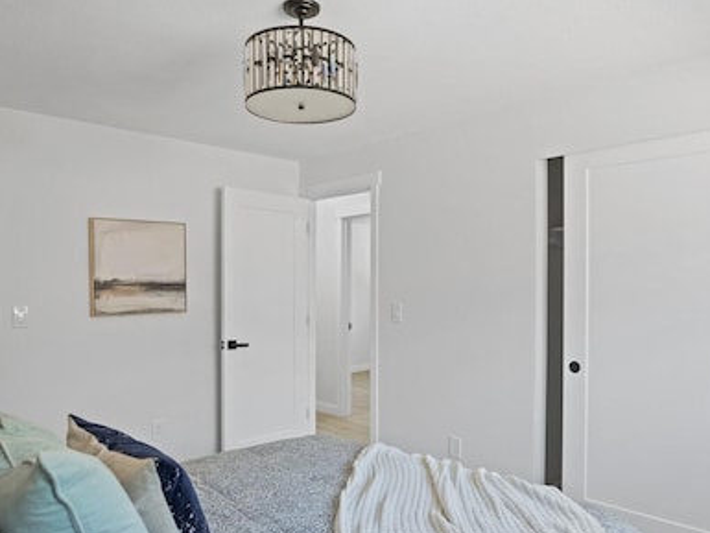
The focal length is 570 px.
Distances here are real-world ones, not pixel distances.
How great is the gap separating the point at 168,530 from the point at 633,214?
2.54 metres

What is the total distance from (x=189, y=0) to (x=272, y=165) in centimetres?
247

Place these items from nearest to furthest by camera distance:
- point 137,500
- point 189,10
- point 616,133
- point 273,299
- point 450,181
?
point 137,500
point 189,10
point 616,133
point 450,181
point 273,299

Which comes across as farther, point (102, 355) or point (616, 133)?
point (102, 355)

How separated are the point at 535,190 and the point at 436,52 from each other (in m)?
1.00

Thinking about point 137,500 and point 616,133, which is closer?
point 137,500

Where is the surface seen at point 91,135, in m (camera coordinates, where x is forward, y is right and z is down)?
(3.76, -1.68, -0.83)

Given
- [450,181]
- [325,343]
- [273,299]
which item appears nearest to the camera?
[450,181]

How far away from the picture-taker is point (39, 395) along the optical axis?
346cm

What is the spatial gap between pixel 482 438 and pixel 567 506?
1633 millimetres

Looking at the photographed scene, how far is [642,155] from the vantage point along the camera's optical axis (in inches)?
111

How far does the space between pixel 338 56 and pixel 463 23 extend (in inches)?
23.5

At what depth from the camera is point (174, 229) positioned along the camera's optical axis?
4.08 metres

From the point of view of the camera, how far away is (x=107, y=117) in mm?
3620

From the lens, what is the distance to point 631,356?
2.79 meters

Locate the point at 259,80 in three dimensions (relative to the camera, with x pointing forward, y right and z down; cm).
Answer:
(213, -35, -67)

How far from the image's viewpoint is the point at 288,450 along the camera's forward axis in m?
2.48

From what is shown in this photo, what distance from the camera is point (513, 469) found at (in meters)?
3.19

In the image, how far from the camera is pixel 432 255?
146 inches

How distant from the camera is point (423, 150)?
3.81 meters

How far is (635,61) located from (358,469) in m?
2.24

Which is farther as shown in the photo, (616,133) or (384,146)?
(384,146)

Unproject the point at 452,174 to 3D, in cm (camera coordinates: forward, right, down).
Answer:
(363, 62, -57)
